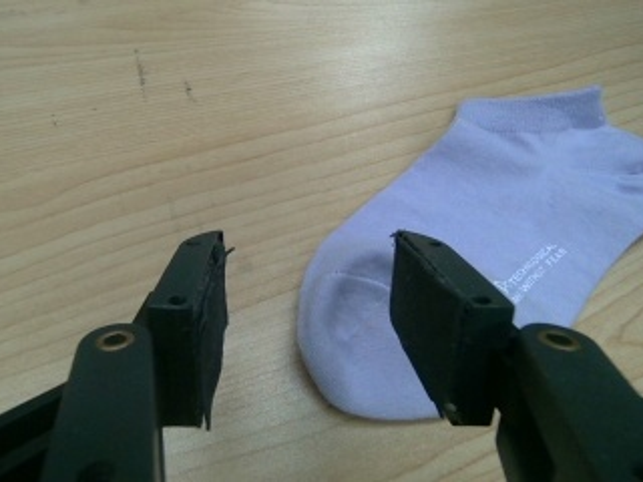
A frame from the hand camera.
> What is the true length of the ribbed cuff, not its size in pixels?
6.5 centimetres
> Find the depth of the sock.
18.0 centimetres
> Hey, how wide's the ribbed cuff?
1.4 centimetres
